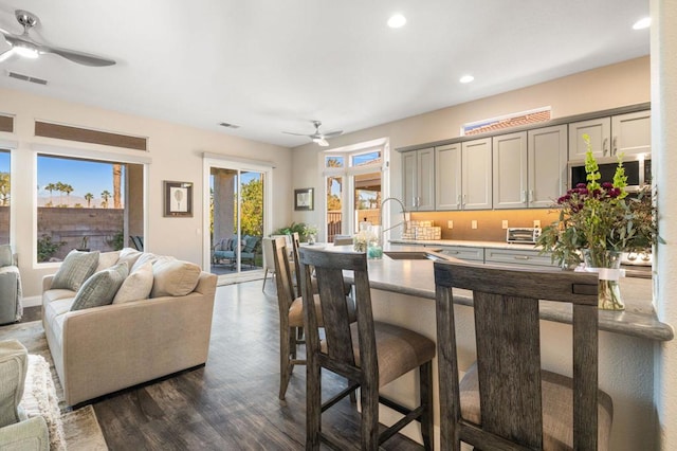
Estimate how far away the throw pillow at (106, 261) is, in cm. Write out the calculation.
Edges: (96, 271), (119, 251)
Actual span ≈ 35.3 cm
Apparent span = √((119 − 96)² + (271 − 251)²) = 30 px
Focal length ≈ 320 px
Depth = focal length × actual span / apparent span = 320 × 35.3 / 30 = 376.5 cm
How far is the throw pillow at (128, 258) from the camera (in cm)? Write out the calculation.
Edges: (120, 251), (138, 258)
Actual span ≈ 22.2 cm
Apparent span = √((138 − 120)² + (258 − 251)²) = 19 px
Depth = focal length × actual span / apparent span = 320 × 22.2 / 19 = 373.9 cm
